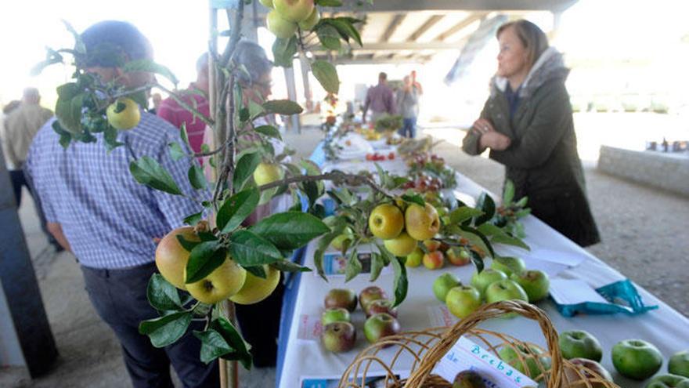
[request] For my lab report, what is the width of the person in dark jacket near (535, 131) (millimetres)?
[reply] ~458 millimetres
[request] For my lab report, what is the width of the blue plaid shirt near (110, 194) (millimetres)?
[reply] ~507 millimetres
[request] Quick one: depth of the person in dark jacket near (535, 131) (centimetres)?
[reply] ~186.9 centimetres
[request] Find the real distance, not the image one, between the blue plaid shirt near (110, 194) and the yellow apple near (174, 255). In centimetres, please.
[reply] ~87.4 centimetres
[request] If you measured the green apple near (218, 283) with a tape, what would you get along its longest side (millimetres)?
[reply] ~71 millimetres
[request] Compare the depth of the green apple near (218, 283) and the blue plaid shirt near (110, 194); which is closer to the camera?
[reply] The green apple
